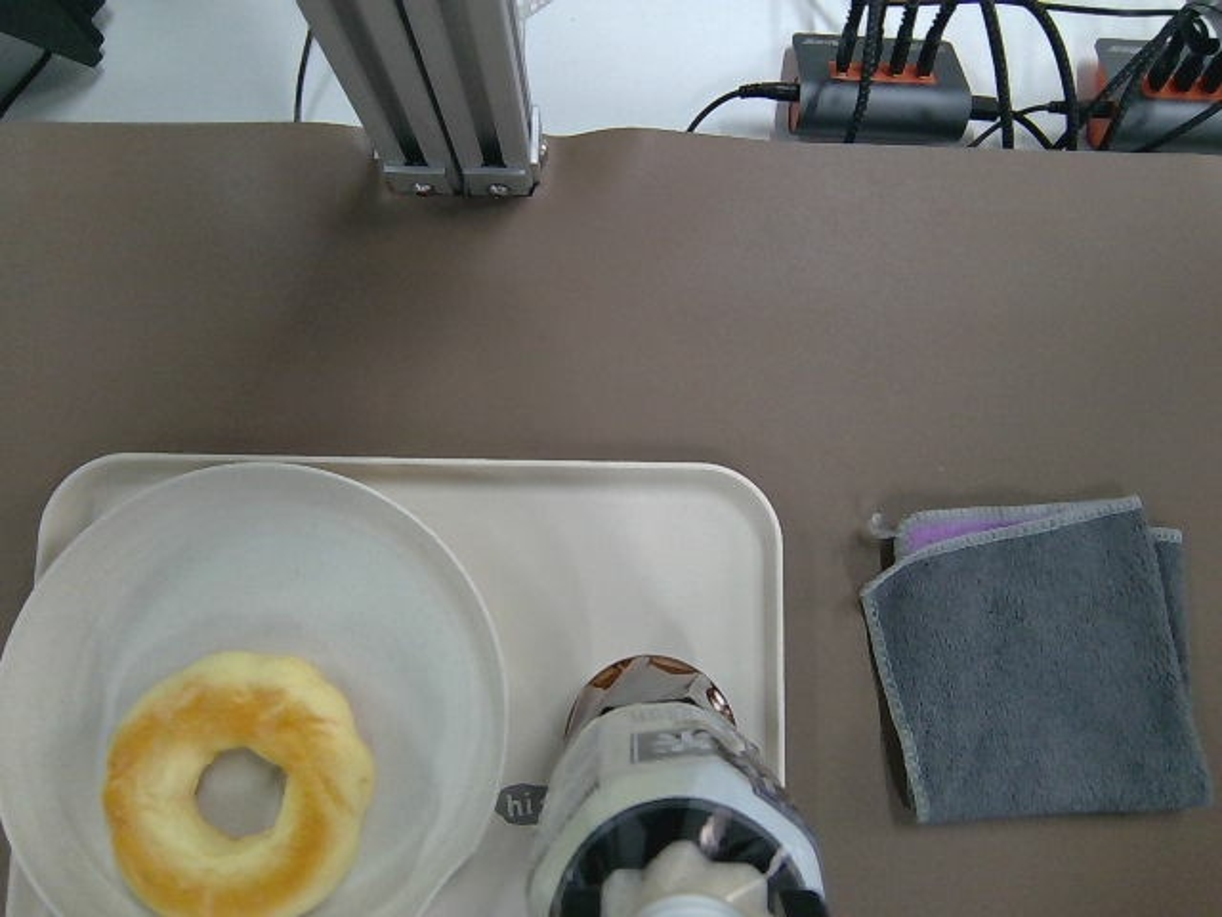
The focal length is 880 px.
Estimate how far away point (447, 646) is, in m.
0.367
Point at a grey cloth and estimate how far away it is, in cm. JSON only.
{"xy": [1028, 635], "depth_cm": 37.0}
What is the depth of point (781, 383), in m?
0.390
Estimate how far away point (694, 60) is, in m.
0.508
